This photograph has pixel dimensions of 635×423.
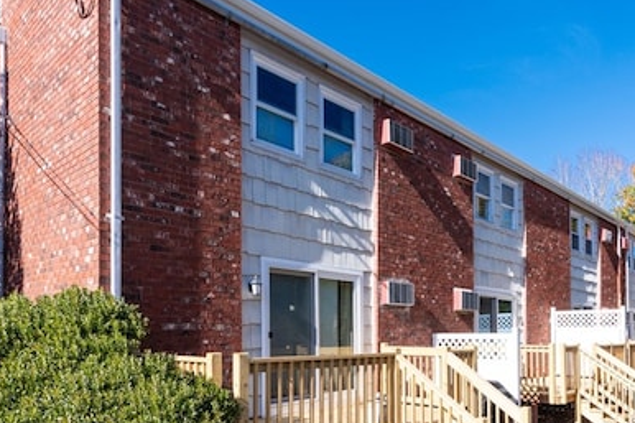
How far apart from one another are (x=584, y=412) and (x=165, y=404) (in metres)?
8.66

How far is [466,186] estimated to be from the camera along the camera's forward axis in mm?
12083

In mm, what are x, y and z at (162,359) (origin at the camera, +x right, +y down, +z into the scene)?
(-1264, 1234, 4948)

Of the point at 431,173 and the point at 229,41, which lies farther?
the point at 431,173

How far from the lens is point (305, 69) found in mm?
8698

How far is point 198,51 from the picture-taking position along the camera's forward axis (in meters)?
7.39

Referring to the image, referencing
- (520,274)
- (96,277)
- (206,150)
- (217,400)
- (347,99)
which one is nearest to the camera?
(217,400)

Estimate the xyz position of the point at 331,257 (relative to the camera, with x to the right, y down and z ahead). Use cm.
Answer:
(23, 70, 871)

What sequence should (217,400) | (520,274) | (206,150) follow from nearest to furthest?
(217,400), (206,150), (520,274)

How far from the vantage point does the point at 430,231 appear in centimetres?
1075

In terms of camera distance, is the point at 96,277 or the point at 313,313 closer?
the point at 96,277

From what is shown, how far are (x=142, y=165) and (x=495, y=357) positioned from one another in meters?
5.74

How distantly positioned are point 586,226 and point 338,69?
1197 centimetres

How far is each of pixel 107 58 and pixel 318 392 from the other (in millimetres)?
4143

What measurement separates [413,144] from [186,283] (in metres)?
5.47

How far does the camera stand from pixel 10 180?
8.30 metres

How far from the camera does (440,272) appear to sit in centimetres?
1083

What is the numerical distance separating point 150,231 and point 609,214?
16.8m

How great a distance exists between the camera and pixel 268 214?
7.86m

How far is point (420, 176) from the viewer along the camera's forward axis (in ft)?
35.2

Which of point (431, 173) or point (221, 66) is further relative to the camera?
point (431, 173)

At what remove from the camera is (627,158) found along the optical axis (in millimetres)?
36471

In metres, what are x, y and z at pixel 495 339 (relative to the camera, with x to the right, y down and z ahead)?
(2.81, 2.02, 8.74)
